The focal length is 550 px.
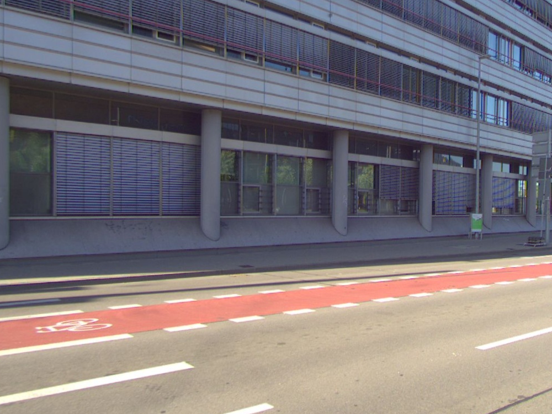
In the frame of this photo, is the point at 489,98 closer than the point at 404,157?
No

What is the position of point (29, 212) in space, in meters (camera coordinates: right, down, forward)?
(-6.27, 0.15, 14.46)

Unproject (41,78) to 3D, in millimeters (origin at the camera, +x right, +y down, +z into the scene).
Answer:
(-5730, -3026, 13909)

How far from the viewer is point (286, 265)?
14898 mm

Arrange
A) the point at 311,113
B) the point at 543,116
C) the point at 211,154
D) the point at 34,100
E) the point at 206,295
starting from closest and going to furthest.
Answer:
1. the point at 206,295
2. the point at 34,100
3. the point at 211,154
4. the point at 311,113
5. the point at 543,116

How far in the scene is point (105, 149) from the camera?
15.5 meters

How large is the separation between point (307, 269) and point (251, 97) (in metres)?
5.78

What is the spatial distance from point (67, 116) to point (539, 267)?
44.1 feet

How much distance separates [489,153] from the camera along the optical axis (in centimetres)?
2879

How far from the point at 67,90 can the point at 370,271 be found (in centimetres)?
924

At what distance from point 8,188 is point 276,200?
340 inches

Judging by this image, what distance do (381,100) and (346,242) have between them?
5.60 m

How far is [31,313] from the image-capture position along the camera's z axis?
828 cm

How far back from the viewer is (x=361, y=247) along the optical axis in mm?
19660

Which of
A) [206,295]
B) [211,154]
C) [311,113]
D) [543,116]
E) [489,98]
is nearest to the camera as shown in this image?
[206,295]

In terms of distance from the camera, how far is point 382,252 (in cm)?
1828

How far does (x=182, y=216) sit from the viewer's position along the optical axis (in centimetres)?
1698

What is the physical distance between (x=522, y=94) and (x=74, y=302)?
28322mm

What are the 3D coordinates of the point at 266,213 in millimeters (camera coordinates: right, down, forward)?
(-281, 227, 19227)

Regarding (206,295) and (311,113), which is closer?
(206,295)

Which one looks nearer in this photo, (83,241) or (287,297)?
(287,297)

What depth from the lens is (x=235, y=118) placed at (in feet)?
60.8

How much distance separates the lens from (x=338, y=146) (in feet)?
68.5
